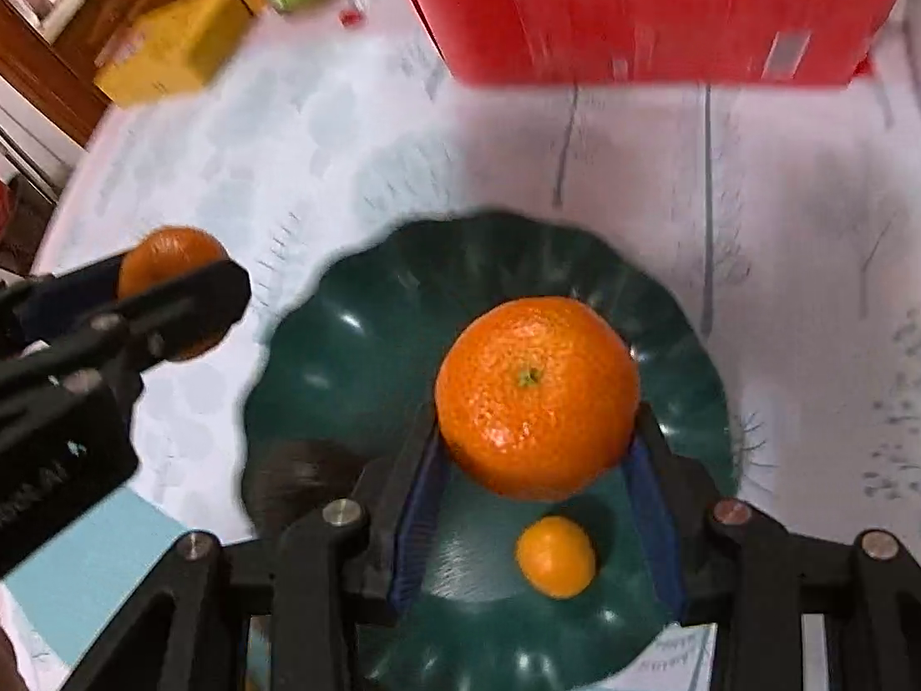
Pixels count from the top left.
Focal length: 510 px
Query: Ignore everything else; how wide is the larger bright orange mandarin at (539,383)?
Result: 4.5 cm.
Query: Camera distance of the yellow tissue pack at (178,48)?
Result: 35.1 cm.
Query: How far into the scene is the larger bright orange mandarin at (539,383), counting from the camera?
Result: 10.2 cm.
